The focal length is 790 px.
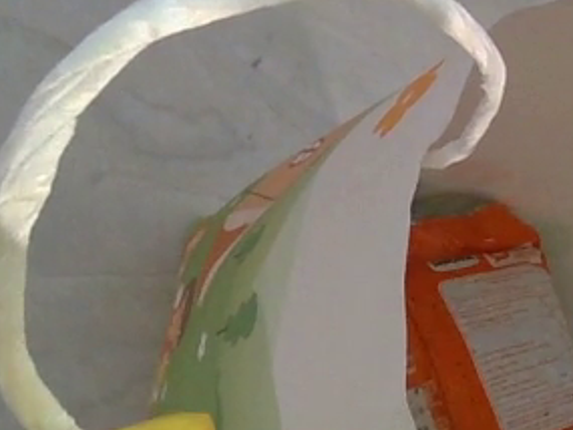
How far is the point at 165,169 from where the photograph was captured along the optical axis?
406 mm

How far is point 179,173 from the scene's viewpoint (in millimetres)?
409

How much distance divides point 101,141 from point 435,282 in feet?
0.627

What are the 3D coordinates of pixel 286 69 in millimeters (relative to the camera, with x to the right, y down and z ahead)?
(1, -84, 453)

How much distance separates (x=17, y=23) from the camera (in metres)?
0.393

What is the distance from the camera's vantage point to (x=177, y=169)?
409mm

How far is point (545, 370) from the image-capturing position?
272 mm

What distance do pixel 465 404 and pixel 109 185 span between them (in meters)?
0.208

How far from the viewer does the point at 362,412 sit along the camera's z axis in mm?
141

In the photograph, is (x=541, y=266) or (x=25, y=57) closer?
(x=541, y=266)

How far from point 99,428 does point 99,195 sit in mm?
105

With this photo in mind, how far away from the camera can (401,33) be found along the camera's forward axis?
0.497 meters

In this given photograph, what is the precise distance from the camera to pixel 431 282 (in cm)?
28.2

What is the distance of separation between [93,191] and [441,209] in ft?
0.571

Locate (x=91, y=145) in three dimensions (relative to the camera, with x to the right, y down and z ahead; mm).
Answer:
(-92, -34, 393)

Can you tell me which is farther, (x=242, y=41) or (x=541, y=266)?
(x=242, y=41)
